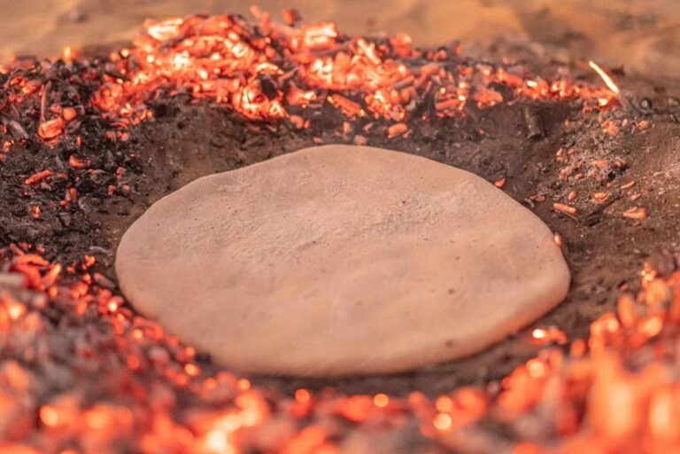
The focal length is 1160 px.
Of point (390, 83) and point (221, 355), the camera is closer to point (221, 355).
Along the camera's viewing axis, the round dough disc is 32 inches out.
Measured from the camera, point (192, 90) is 41 inches away.
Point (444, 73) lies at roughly 42 inches from the camera.
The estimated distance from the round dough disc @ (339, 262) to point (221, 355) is 5 inches.
